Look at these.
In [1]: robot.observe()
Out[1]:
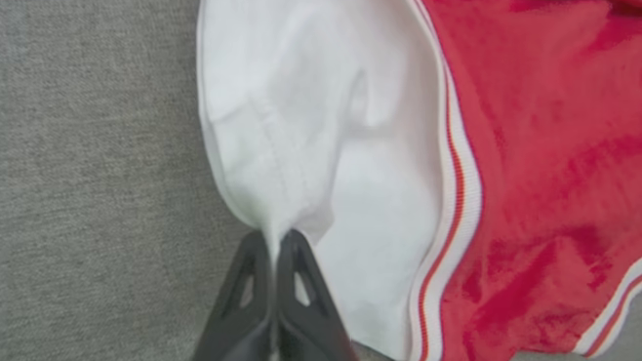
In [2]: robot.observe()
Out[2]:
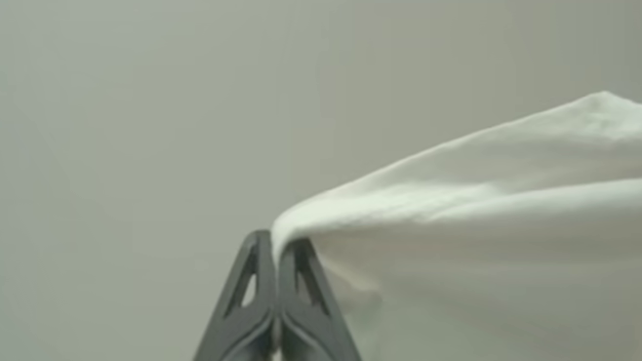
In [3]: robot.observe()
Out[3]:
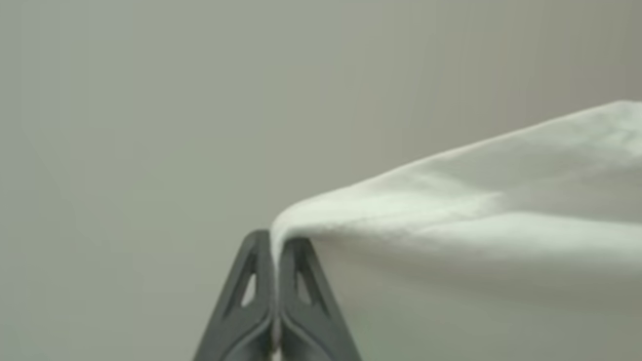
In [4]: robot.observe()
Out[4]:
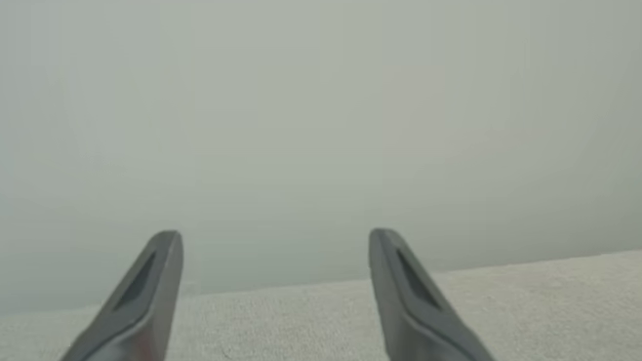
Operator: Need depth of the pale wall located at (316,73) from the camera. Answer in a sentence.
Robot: In this image, the depth of the pale wall located at (316,73) is roughly 61.8 cm.
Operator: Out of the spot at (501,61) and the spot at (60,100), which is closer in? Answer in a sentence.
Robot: Of the spot at (501,61) and the spot at (60,100), the camera is closer to the spot at (60,100).
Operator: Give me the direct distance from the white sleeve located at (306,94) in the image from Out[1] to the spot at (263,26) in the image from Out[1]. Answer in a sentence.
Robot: The actual distance between the white sleeve located at (306,94) in the image from Out[1] and the spot at (263,26) in the image from Out[1] is close to 2.5 cm.
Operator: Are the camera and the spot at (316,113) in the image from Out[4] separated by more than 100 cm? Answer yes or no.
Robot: No.
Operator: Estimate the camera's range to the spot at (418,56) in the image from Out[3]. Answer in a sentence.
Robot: Seen from the camera, the spot at (418,56) in the image from Out[3] lies at a depth of 31.8 cm.
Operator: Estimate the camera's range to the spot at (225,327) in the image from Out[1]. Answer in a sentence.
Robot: The depth at the spot at (225,327) in the image from Out[1] is 7.6 cm.
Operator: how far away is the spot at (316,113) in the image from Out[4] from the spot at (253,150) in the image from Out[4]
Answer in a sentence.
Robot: The distance separating the spot at (253,150) in the image from Out[4] and the spot at (316,113) in the image from Out[4] is roughly 9.7 cm.
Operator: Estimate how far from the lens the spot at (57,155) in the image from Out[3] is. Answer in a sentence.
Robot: Measured from the camera, the spot at (57,155) in the image from Out[3] is 30.1 cm away.
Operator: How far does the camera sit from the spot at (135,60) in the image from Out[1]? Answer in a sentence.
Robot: The photo places the spot at (135,60) in the image from Out[1] at a depth of 14.9 cm.
